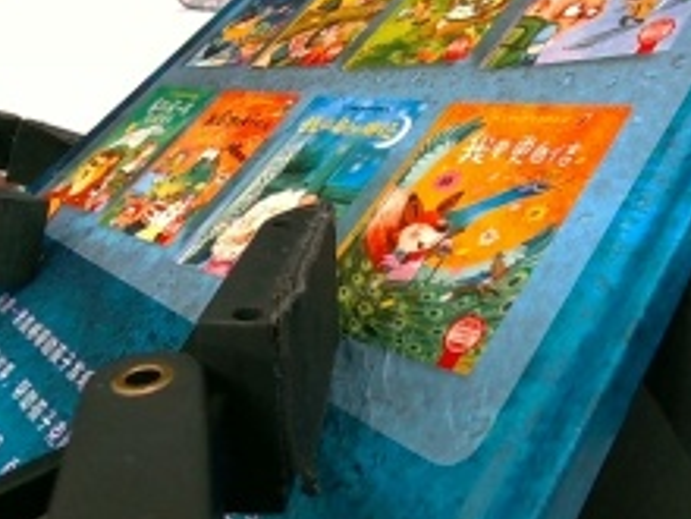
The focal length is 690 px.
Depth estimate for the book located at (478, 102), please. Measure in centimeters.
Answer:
12.8 centimeters
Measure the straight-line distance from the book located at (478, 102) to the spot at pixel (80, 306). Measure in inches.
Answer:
4.2 inches
